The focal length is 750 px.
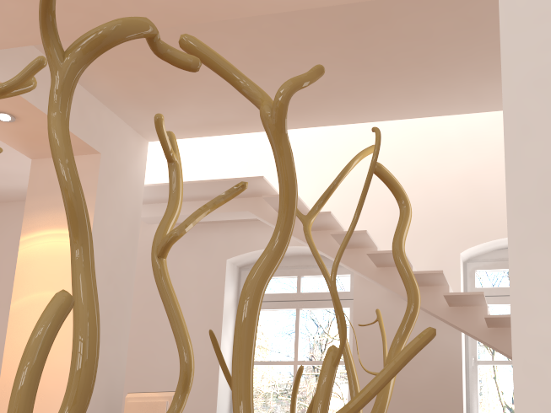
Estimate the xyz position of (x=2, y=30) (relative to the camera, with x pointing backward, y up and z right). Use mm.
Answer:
(-4320, 974, -1515)

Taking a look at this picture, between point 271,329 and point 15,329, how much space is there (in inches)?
162

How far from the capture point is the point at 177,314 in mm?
618

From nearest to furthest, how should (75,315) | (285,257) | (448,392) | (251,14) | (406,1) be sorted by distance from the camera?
(75,315) < (251,14) < (406,1) < (448,392) < (285,257)

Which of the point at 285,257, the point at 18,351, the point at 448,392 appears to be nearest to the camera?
the point at 18,351

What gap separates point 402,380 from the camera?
21.4ft

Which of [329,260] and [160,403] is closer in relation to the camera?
[160,403]

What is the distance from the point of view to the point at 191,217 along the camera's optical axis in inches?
25.4

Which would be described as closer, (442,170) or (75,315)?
(75,315)

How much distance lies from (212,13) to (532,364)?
3.93 m

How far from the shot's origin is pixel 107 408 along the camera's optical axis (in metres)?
5.79

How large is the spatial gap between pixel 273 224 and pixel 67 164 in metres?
6.20

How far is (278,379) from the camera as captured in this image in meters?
9.07

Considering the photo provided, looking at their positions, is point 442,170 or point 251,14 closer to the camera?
point 251,14

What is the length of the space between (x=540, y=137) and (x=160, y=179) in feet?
25.7

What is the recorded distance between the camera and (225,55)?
5.22m

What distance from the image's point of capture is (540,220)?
284 mm

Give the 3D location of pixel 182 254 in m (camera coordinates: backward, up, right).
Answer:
(-7.65, -0.49, -0.94)

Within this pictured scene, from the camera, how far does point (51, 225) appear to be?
5.91m

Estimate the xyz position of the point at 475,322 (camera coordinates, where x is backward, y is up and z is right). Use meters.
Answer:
(-5.84, -0.92, 1.59)

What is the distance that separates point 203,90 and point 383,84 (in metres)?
1.35

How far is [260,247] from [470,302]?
2378mm

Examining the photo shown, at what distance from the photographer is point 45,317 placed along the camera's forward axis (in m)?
0.39
